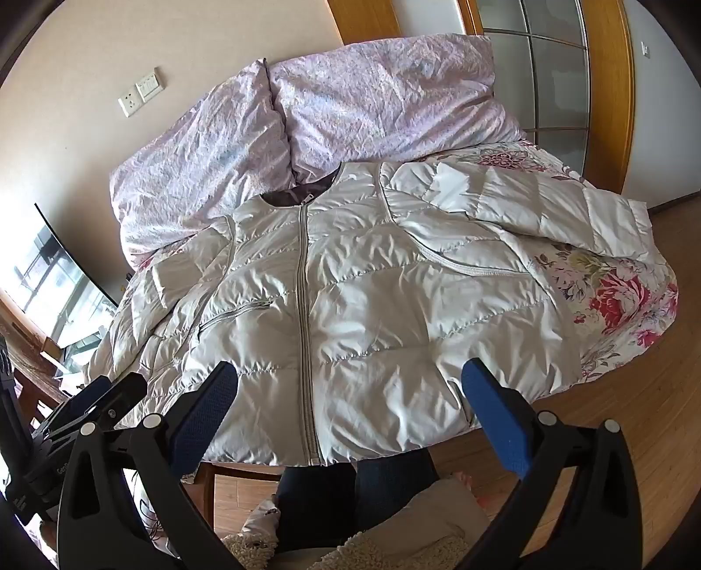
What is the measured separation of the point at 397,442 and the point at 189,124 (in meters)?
0.785

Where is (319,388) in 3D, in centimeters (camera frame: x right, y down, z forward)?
(-2.7, 9.5, 23.3)

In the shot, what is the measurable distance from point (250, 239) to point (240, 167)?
8.40 inches

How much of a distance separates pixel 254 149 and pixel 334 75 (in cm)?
25.4

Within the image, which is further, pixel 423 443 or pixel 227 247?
pixel 227 247

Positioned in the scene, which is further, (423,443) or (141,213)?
(141,213)

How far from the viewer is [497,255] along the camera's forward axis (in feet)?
0.892

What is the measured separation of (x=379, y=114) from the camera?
1.621ft

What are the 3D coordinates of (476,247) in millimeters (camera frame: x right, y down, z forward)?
(149, -44, 287)

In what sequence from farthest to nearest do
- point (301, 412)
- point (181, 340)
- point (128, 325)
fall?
point (128, 325) > point (181, 340) > point (301, 412)

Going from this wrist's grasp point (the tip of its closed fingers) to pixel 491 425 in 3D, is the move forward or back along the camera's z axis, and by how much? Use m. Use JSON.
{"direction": "back", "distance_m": 0.055}

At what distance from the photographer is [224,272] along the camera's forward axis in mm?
432

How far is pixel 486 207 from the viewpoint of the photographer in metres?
0.325

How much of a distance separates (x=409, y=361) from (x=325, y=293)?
5.08 inches

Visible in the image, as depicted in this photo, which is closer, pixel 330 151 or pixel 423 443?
pixel 423 443

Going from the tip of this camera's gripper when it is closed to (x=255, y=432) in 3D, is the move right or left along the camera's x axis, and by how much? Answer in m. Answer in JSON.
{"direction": "left", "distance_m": 0.084}

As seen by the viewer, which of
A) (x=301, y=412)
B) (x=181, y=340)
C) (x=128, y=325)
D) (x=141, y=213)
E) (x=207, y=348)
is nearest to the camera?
(x=301, y=412)

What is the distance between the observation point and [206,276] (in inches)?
16.94

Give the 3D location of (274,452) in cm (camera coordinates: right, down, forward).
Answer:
(-6.5, 14.4, 19.3)

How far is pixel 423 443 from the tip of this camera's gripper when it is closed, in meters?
0.123

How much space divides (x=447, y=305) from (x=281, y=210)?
0.382 meters

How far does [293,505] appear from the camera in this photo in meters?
0.327

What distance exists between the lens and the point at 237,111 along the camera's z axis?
501 millimetres

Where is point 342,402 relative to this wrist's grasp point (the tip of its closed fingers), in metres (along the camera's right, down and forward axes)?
(-0.007, 0.064, 0.086)

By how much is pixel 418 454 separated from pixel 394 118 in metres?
0.664

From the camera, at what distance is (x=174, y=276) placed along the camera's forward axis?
440 mm

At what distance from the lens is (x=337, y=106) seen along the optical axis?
1.612 ft
